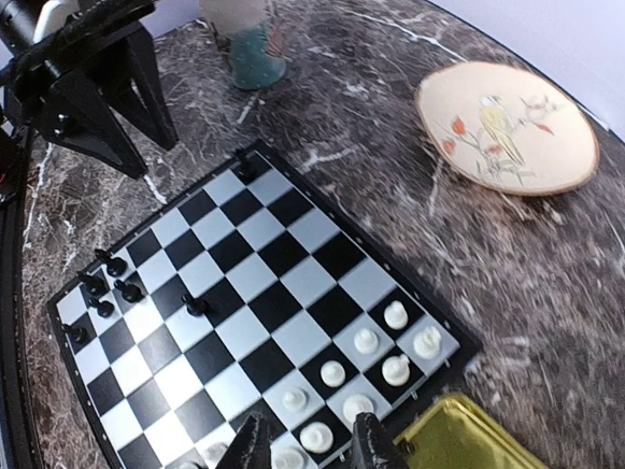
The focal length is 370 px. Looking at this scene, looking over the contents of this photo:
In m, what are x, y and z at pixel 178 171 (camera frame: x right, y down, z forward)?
(-0.147, -0.070, 0.384)

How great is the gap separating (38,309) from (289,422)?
301 millimetres

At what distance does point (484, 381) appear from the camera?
0.769ft

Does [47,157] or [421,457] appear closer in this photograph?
[421,457]

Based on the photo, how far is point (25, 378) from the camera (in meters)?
0.278

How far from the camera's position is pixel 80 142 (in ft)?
0.645

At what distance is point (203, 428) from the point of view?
22.8 centimetres

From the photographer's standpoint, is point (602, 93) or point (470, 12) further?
point (470, 12)

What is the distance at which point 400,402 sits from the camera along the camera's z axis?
223 millimetres

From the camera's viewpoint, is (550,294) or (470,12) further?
(470,12)

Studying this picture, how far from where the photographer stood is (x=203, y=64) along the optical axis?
1.639ft

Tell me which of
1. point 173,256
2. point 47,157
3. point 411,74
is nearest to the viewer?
point 173,256

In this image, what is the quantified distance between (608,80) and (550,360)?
351 mm

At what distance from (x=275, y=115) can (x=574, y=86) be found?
0.397 meters

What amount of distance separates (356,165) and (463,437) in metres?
0.256

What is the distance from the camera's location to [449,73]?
374mm

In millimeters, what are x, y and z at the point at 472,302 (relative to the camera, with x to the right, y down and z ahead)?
(125, 53, 266)

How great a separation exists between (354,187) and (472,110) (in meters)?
0.164

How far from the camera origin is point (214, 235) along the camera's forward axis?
12.29 inches

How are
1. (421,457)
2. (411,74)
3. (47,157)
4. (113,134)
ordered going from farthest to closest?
1. (47,157)
2. (411,74)
3. (421,457)
4. (113,134)

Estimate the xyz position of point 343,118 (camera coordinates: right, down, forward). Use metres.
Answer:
(0.034, -0.126, 0.389)

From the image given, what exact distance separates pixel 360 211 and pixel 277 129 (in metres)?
0.143

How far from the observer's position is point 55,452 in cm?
23.8
